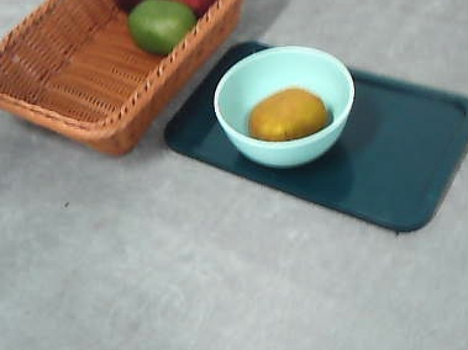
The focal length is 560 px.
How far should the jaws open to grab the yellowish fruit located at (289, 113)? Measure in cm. 7.0 cm
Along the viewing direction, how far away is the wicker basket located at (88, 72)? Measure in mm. 608 mm
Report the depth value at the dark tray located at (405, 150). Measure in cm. 49.7 cm
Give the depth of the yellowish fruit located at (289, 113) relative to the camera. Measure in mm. 474 mm
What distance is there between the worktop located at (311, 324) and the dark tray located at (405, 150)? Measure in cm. 18.7 cm
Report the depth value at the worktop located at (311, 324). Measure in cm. 42.5 cm
